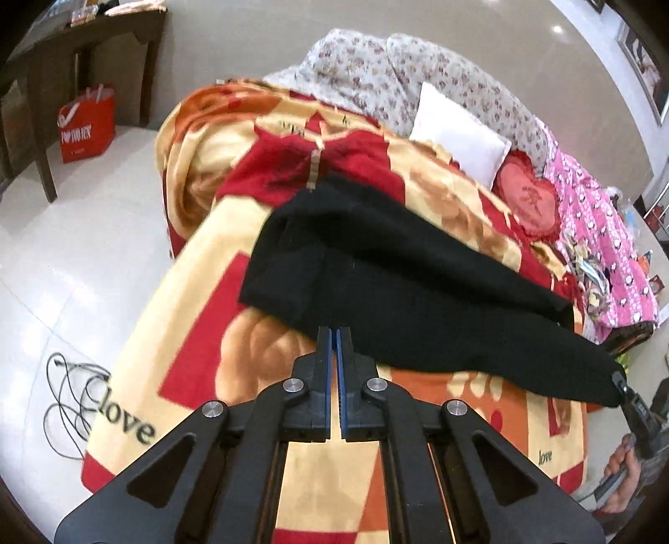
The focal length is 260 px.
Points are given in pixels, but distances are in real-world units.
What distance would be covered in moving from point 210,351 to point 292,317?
0.075 m

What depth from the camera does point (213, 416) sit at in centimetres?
6.0

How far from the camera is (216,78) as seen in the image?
958 millimetres

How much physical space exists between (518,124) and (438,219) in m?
0.908

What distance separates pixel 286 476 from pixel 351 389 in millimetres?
141

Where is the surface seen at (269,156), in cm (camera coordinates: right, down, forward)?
(-8.1, -15.3, 30.4)

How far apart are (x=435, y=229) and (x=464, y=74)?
33.98 inches

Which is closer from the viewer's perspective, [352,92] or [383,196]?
[383,196]

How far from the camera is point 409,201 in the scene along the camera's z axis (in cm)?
33.1

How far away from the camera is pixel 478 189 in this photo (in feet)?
1.638

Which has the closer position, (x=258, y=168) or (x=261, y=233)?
(x=261, y=233)

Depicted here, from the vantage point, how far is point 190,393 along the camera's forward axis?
160 millimetres

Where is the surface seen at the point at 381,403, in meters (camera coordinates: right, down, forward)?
(0.015, 0.039, 0.070)

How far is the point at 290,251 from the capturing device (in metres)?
0.238

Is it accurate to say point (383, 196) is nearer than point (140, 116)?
Yes

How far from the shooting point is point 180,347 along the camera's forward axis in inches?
6.91

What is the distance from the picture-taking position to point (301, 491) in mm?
144
